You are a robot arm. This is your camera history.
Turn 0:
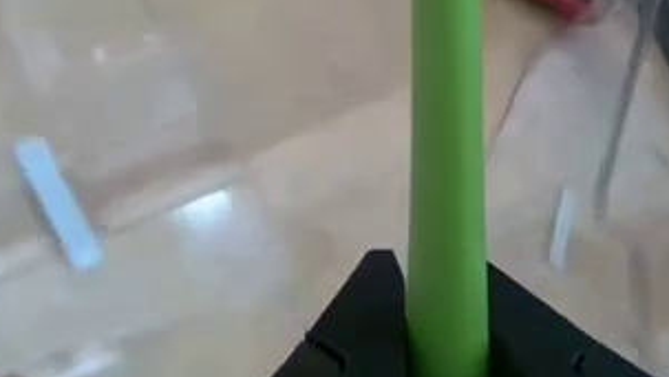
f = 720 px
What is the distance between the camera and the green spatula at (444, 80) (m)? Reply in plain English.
Around 0.079 metres.
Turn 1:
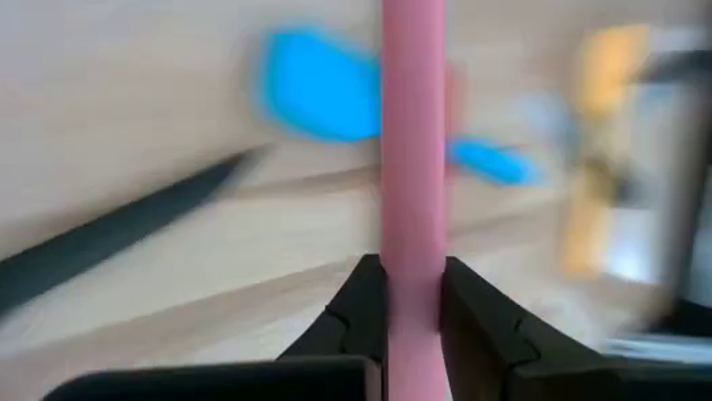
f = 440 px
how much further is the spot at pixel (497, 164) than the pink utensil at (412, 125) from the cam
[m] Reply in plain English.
About 0.191 metres further away.
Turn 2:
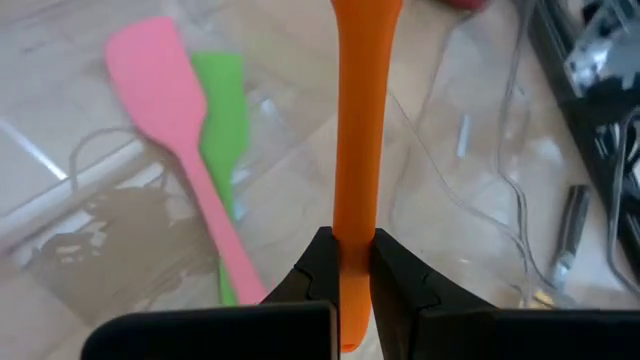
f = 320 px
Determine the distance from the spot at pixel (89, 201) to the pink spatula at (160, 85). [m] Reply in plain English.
I get 0.068 metres.
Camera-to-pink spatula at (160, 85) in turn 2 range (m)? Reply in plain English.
0.169 metres from the camera.
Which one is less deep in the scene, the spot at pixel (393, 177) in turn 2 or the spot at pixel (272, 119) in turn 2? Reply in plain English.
The spot at pixel (272, 119) in turn 2 is closer.
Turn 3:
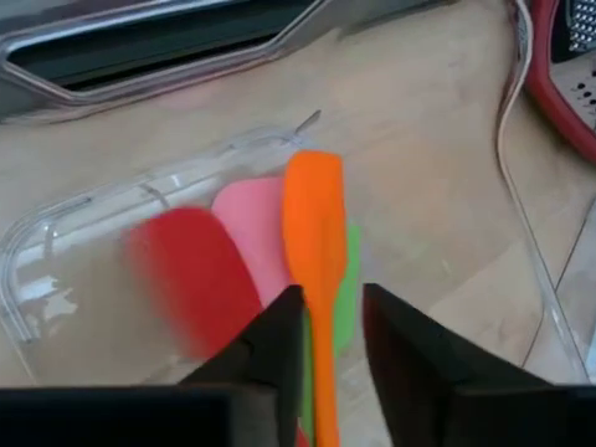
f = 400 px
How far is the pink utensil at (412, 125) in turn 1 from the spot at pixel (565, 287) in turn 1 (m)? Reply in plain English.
Somewhere around 0.347 metres.
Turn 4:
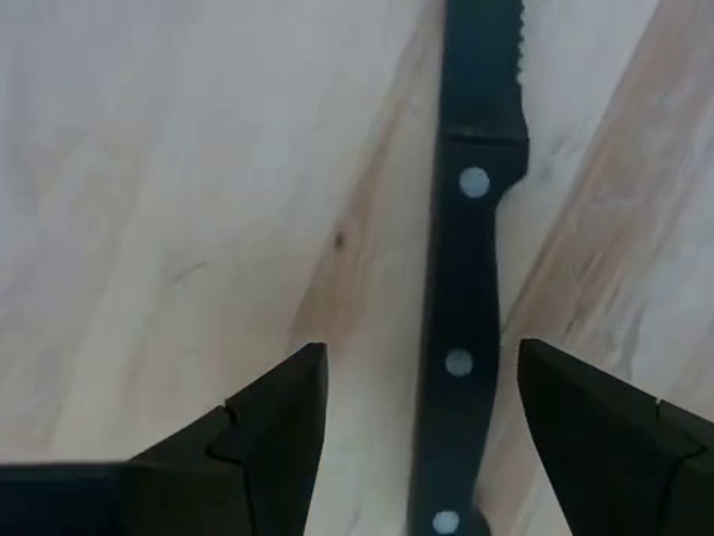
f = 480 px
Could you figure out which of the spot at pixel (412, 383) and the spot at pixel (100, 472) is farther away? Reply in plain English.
The spot at pixel (412, 383) is farther.
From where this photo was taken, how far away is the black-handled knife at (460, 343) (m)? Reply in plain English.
Close to 0.118 metres.
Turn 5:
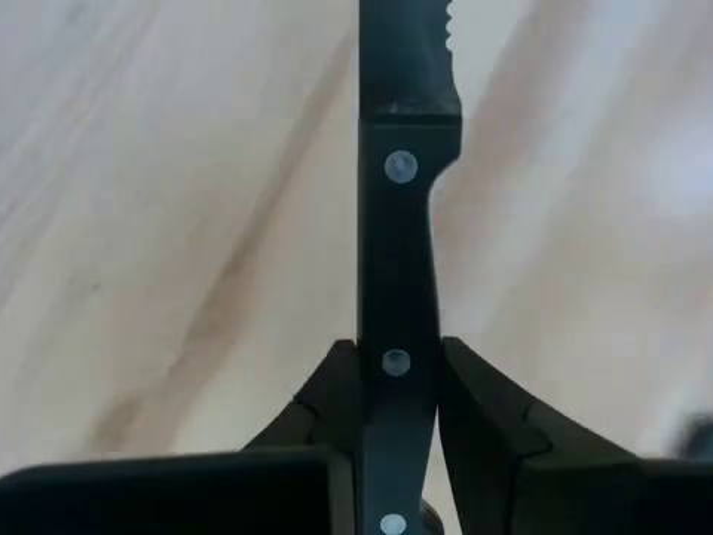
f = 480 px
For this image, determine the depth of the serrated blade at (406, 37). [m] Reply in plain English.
Maybe 0.086 metres.
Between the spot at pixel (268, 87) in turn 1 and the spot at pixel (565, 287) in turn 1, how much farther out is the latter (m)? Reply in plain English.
Estimated 0.192 metres.
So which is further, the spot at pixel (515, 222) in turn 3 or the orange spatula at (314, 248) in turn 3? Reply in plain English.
It would be the spot at pixel (515, 222) in turn 3.
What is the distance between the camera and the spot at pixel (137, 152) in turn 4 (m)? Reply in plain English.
That's 0.119 metres.
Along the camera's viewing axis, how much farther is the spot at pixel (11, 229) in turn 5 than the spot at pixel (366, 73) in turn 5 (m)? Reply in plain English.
I'd say 0.040 metres.
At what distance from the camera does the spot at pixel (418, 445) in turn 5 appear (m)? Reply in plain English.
Roughly 0.096 metres from the viewpoint.
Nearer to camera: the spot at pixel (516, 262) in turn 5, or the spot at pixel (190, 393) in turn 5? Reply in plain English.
Closer: the spot at pixel (190, 393) in turn 5
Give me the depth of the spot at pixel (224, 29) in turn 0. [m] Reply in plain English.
Depth: 0.256 metres.
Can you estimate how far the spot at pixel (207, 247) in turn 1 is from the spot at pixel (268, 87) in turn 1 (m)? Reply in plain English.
I get 0.071 metres.
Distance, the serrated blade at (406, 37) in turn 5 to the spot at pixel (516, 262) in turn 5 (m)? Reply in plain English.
Around 0.108 metres, point to point.
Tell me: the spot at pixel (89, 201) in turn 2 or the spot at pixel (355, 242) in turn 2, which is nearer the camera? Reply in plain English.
The spot at pixel (355, 242) in turn 2 is the nearer one.
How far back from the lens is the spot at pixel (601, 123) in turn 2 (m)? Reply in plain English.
Roughly 0.400 metres from the viewpoint.
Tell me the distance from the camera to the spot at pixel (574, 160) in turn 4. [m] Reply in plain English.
Roughly 0.112 metres from the viewpoint.
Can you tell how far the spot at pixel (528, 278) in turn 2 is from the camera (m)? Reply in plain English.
Around 0.337 metres.
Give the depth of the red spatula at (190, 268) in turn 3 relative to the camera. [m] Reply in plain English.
0.163 metres, roughly.
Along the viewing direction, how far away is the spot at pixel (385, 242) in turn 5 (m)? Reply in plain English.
Close to 0.090 metres.
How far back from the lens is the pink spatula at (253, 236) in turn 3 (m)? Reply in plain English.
It's about 0.167 metres away.
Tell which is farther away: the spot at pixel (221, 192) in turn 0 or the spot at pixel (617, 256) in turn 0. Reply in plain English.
Farther: the spot at pixel (617, 256) in turn 0
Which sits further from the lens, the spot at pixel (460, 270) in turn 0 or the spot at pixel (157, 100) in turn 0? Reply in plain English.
It would be the spot at pixel (157, 100) in turn 0.
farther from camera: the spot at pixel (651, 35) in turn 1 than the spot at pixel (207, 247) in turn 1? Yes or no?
yes
